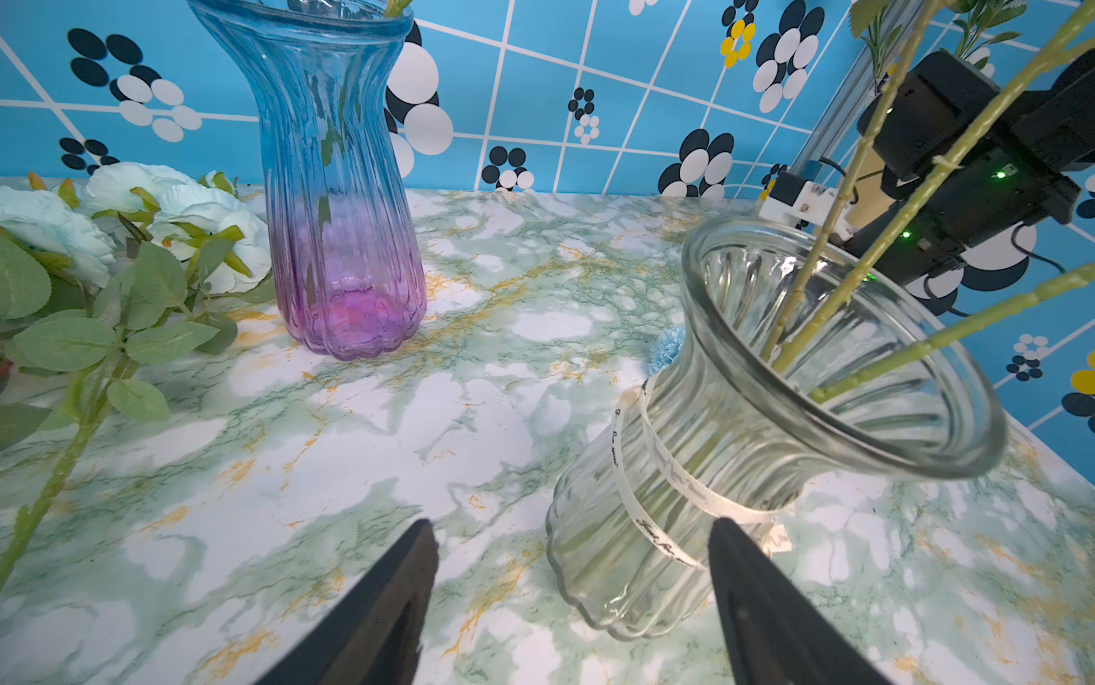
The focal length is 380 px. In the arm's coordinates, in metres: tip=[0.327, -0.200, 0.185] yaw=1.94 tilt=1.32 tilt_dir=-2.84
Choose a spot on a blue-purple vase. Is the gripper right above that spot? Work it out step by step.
Blue-purple vase: pixel (337, 206)
Spot straight below the gripper: (485, 667)
Offset right in the image ≈ -0.138 m
Offset up in the image ≈ 0.187 m
Image right, in the arm's axes = (cos(yaw), sin(yaw)) = (cos(1.94), sin(1.94)) = (-0.361, 0.933)
Image up, in the arm's axes = (-sin(yaw), cos(yaw)) = (-0.933, -0.361)
Move = offset right · image right + offset up · image up = -0.138 · (-0.361, 0.933) + 0.187 · (-0.933, -0.361) = (-0.125, -0.196) m
Target = tip + move = (0.327, -0.200) + (-0.125, -0.196) = (0.202, -0.396) m
Length of the move = √((-0.125)² + (-0.196)²) = 0.232 m
Lined up (within 0.02 m)? 0.232 ≥ 0.02, so no
